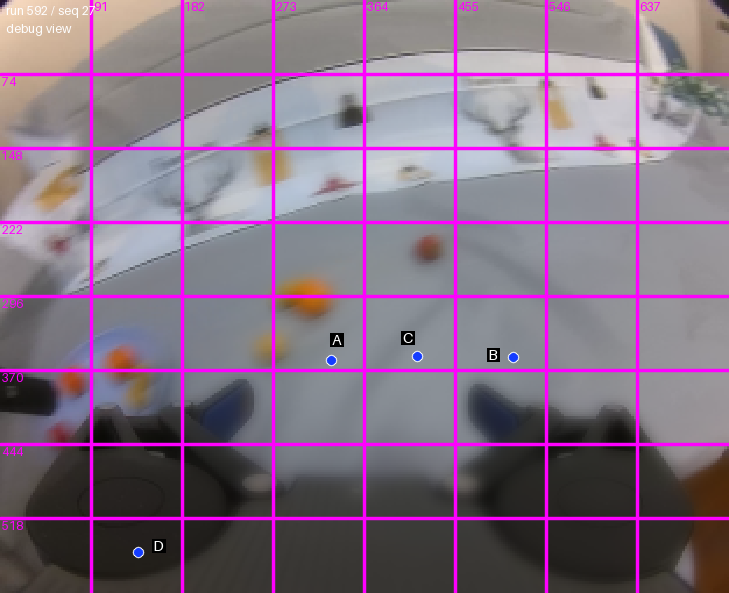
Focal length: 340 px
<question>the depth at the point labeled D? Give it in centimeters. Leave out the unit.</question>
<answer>3.3</answer>
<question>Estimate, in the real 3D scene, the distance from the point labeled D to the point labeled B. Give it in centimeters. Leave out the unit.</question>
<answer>28.1</answer>
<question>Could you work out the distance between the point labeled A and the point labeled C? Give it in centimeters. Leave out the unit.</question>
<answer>7.5</answer>
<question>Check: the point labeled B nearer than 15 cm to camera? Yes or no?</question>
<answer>No.</answer>
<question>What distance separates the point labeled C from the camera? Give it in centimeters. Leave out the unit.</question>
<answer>28.2</answer>
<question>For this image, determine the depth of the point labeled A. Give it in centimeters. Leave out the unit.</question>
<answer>29.7</answer>
